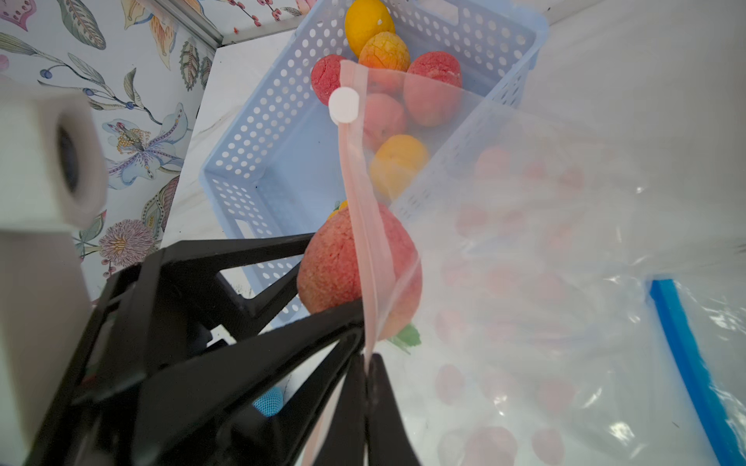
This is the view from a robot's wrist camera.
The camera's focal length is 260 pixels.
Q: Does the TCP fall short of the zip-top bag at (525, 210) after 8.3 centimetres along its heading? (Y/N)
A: Y.
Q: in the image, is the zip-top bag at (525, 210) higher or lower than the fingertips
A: Higher.
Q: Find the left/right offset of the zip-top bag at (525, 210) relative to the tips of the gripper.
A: 15.0 centimetres to the right.
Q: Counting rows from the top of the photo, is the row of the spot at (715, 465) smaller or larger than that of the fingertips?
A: Larger.
